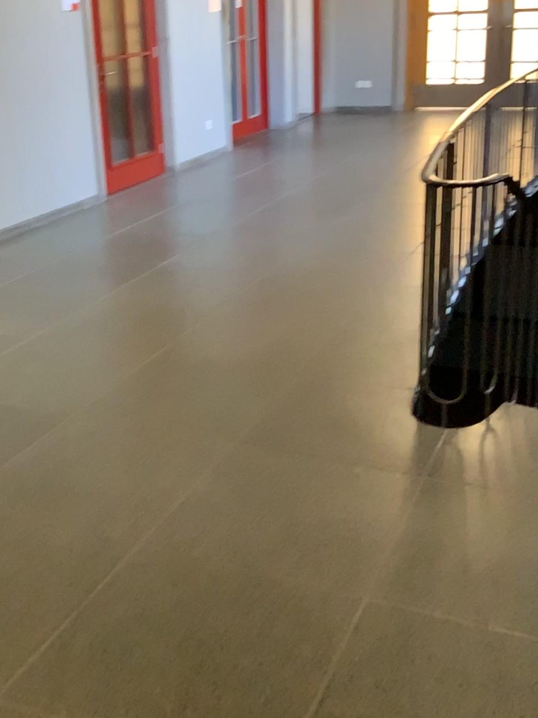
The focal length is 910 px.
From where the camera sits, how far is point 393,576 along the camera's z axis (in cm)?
257

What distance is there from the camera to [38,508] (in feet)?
9.57

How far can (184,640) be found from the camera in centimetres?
233

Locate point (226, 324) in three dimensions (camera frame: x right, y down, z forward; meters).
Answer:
(-0.21, -0.17, 4.48)

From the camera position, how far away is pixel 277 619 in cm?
241

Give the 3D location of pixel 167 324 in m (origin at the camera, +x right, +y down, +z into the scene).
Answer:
(-0.51, -0.17, 4.50)

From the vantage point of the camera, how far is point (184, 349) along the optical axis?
13.7 ft

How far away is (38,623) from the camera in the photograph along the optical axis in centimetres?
239

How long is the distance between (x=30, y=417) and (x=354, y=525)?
1.41m

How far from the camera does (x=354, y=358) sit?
4045 millimetres

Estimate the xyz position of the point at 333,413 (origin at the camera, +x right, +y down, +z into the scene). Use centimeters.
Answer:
(24, 21, 352)

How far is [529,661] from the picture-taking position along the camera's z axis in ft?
7.39

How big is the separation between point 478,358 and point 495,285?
0.95 ft

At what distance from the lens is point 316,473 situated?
3092 mm
